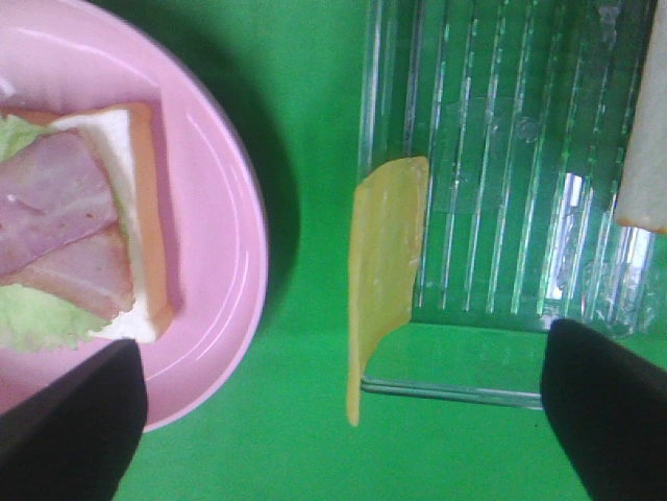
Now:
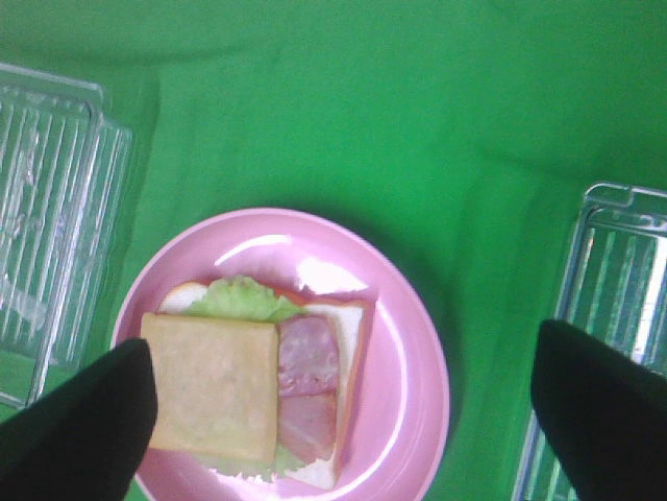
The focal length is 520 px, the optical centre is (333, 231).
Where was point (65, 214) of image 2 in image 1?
out of view
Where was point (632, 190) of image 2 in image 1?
out of view
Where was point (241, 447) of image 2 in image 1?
[31, 317]
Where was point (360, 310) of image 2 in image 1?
[123, 113]
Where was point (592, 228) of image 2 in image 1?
out of view
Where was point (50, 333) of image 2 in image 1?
out of view
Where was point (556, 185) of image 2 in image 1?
out of view
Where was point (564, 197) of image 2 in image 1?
out of view
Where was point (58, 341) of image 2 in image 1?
out of view
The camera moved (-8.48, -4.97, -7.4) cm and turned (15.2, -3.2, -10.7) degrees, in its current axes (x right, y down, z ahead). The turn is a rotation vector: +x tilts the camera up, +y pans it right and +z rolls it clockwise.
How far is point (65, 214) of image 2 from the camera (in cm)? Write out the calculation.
Same point in image 1: out of view, so can't triangulate
Estimated depth ≈ 36.8 cm
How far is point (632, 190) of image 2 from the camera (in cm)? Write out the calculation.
Same point in image 1: out of view, so can't triangulate
Estimated depth ≈ 27.7 cm
